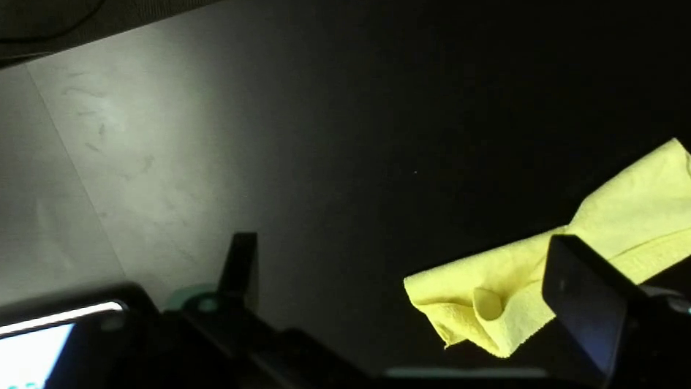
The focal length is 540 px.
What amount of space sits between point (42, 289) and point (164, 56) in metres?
0.403

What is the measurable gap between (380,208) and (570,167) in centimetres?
21.2

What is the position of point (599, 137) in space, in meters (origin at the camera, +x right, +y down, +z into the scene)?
(0.267, -0.061, 0.588)

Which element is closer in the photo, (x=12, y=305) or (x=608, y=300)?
(x=608, y=300)

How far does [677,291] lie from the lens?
66.0 centimetres

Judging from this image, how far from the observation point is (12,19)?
4.632ft

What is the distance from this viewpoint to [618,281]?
135 mm

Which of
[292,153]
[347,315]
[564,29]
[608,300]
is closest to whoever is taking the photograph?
[608,300]

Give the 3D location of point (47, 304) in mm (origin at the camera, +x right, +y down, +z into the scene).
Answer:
(-433, 160, 752)

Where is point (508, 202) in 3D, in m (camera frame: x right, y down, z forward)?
(0.185, 0.009, 0.630)

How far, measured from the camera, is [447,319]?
674 millimetres

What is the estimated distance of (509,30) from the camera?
0.548m

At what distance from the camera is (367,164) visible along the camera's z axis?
2.037 feet

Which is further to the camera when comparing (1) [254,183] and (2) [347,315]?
(2) [347,315]

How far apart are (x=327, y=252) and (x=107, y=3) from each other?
3.625ft

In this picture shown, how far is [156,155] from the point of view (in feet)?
2.090

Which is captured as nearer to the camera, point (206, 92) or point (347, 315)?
point (206, 92)

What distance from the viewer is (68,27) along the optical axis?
141.4 centimetres

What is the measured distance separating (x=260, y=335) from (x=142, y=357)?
0.025m

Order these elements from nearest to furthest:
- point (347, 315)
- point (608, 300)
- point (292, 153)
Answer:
1. point (608, 300)
2. point (292, 153)
3. point (347, 315)

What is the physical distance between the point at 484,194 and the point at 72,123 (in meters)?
0.497

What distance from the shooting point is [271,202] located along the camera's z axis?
0.652 meters

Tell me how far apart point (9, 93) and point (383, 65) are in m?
0.448
